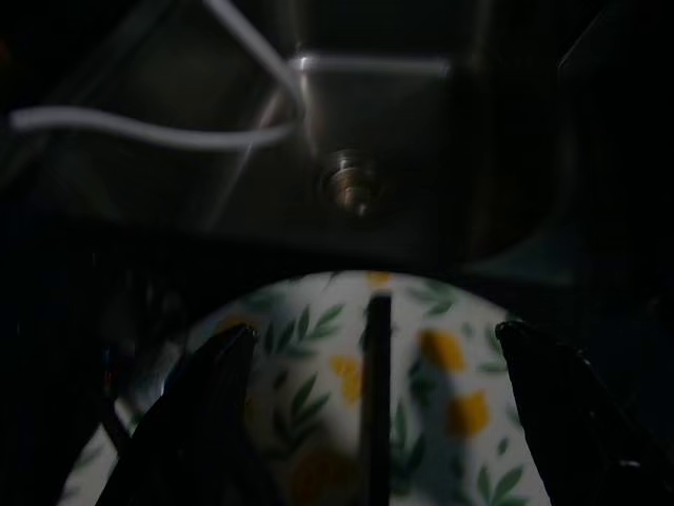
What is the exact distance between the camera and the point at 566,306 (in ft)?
0.568

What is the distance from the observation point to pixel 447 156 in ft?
1.723

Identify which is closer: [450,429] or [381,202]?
[450,429]

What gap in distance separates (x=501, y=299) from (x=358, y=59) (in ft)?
1.786

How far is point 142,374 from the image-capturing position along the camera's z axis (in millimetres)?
167

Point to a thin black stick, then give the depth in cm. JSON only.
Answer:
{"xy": [378, 422], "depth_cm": 14.8}

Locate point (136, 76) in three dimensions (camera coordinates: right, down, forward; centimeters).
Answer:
(-18.2, -15.6, 38.0)

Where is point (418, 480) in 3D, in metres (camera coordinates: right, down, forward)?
(0.025, 0.074, 0.139)

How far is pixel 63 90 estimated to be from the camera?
1.060 ft

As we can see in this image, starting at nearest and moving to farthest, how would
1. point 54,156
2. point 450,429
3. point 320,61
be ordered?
1. point 450,429
2. point 54,156
3. point 320,61

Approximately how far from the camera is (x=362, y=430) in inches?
5.85

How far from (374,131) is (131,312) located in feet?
1.456

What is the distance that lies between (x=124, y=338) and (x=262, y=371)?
0.208 feet

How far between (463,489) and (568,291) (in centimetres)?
9.0

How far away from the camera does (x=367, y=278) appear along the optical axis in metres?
0.183

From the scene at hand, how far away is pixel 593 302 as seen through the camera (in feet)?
0.566

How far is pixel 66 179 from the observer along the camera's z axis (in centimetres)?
31.1

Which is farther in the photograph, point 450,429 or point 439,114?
point 439,114
